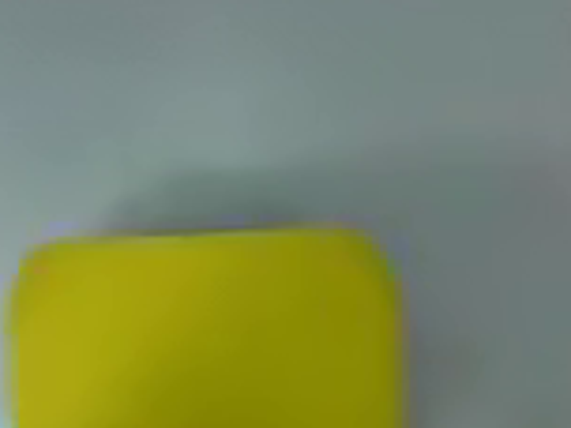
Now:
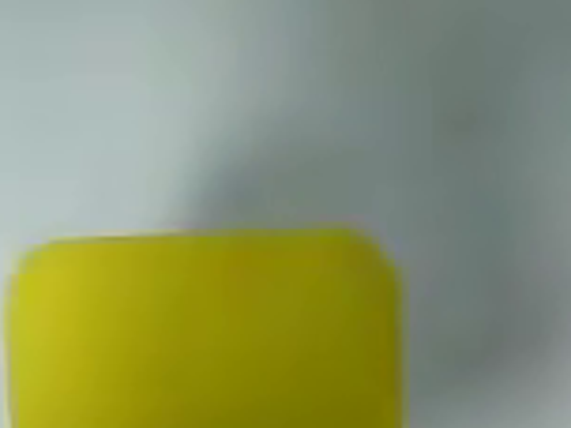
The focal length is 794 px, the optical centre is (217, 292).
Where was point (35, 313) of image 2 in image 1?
moved
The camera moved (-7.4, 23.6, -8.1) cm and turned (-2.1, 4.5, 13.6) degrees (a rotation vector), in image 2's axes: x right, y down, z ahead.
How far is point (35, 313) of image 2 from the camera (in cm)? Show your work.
In image 1: it moved, so can't triangulate
Depth by eye ~ 9.4 cm
